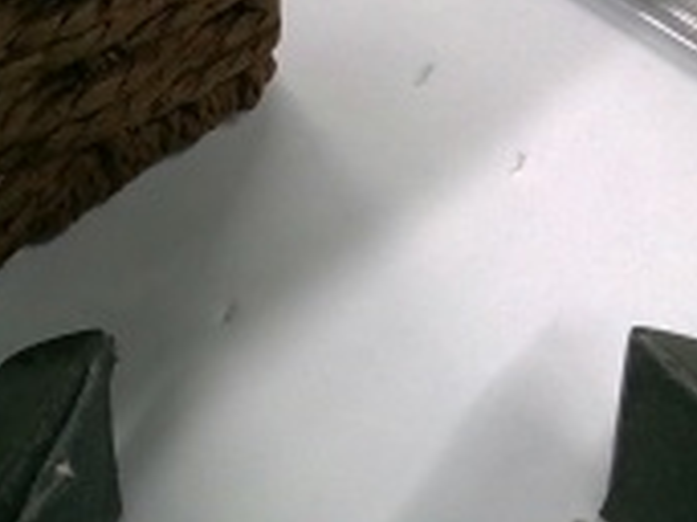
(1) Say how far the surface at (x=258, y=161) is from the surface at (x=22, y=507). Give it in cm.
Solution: 7.6 cm
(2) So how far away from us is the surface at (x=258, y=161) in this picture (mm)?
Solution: 132 mm
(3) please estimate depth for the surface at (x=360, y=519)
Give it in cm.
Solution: 10.2 cm
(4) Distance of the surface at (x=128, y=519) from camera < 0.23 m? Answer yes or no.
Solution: Yes
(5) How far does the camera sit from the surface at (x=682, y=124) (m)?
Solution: 0.142 m
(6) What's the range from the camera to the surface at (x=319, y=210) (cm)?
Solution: 12.8 cm
